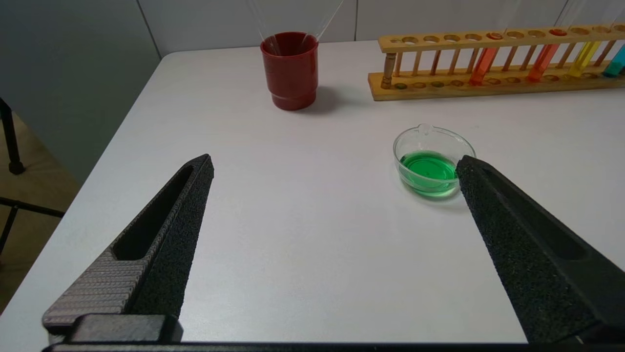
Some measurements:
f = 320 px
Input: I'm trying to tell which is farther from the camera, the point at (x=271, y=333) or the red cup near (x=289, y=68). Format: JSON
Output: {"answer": "red cup near (x=289, y=68)"}
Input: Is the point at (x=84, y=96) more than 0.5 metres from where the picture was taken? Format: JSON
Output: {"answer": true}
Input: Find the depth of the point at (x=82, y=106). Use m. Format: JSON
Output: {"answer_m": 0.764}
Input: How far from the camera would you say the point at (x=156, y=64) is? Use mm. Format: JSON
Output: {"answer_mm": 675}
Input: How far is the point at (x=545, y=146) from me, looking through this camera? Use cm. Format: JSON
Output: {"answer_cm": 40.4}
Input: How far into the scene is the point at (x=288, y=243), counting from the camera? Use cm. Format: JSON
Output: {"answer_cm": 32.5}
